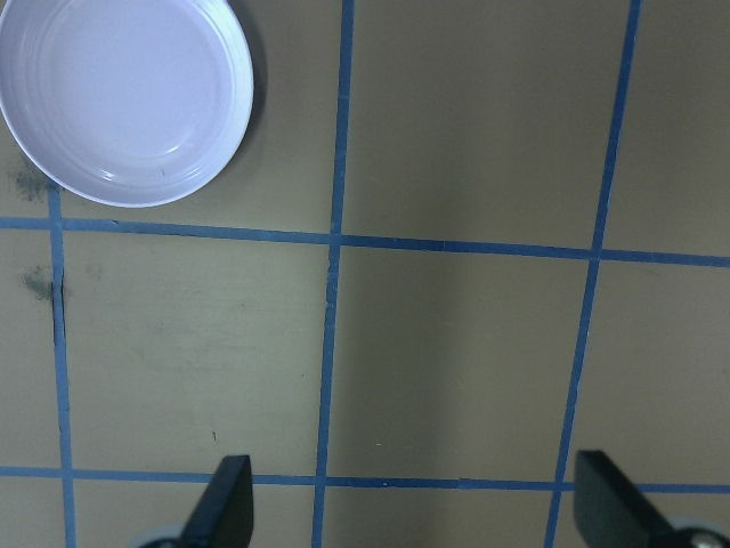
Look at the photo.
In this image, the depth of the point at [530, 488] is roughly 53.2 cm.
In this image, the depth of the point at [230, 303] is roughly 47.5 cm.
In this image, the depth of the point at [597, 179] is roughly 47.3 cm.
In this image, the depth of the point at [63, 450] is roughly 49.3 cm.
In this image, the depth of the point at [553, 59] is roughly 45.0 cm.
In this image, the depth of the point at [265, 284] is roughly 47.3 cm.
